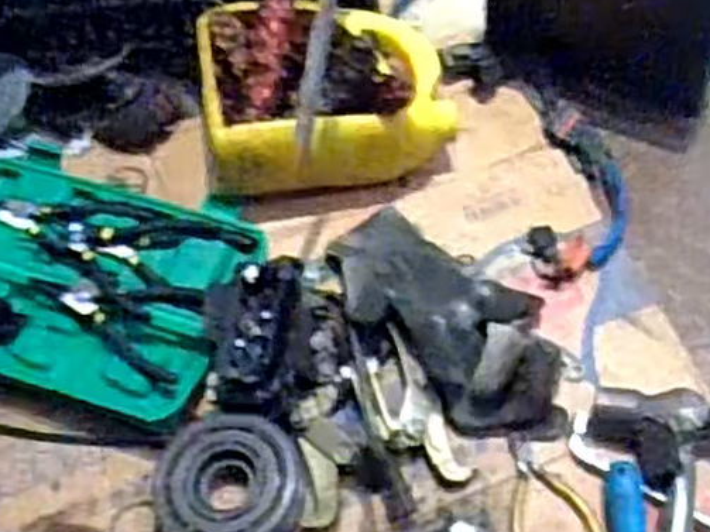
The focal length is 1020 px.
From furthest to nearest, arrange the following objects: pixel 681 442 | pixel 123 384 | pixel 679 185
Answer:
1. pixel 679 185
2. pixel 123 384
3. pixel 681 442

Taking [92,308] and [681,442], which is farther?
[92,308]

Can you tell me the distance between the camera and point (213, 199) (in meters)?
0.929

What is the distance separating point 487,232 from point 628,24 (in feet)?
0.785

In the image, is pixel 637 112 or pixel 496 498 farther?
pixel 637 112

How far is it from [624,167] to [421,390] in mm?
307

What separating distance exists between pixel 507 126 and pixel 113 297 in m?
0.403

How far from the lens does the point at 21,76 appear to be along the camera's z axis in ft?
3.386

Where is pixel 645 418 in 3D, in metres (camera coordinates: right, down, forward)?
(0.228, 0.120, 0.781)

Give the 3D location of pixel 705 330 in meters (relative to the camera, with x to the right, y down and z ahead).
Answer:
(0.301, 0.056, 0.853)

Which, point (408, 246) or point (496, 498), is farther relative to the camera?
point (408, 246)

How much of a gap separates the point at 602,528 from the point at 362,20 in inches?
20.61

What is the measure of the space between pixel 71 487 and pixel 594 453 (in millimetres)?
419

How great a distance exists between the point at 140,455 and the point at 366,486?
0.605 ft

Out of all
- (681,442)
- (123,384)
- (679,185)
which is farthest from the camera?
(679,185)

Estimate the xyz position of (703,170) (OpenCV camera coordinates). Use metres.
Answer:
(0.331, -0.091, 0.946)

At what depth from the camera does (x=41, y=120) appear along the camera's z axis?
1.038m

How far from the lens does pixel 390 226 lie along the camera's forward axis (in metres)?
0.927

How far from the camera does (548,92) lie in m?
0.988

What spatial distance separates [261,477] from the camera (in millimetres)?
775

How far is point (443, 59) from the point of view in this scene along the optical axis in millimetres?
1007

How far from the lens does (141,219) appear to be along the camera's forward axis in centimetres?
94.8

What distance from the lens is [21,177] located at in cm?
98.8
